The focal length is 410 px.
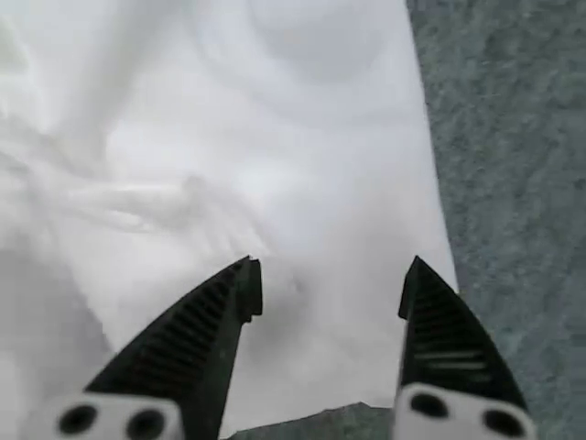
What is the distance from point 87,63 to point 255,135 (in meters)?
0.056

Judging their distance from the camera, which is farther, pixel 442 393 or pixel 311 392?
pixel 311 392

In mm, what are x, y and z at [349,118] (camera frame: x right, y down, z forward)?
(22, -35, 150)

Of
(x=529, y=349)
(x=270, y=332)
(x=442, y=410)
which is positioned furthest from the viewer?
(x=529, y=349)

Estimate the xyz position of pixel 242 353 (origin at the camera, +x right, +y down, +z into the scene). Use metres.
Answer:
(-0.021, 0.062, 0.186)

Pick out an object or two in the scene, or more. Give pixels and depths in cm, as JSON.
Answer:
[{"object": "white cloth", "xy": [275, 137], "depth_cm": 14.7}]

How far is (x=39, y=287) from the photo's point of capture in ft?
0.503

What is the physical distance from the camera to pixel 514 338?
22.0 cm

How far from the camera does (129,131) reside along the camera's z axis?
0.448 feet

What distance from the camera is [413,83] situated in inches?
5.87

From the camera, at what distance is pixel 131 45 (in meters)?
0.126

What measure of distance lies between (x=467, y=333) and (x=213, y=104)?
0.332ft

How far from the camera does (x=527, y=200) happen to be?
7.16 inches

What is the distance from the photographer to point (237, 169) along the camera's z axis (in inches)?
5.88

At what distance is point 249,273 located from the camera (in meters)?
0.127

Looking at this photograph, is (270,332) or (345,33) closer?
(345,33)

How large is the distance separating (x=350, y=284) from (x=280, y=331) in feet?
0.123

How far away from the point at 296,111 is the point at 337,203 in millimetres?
40
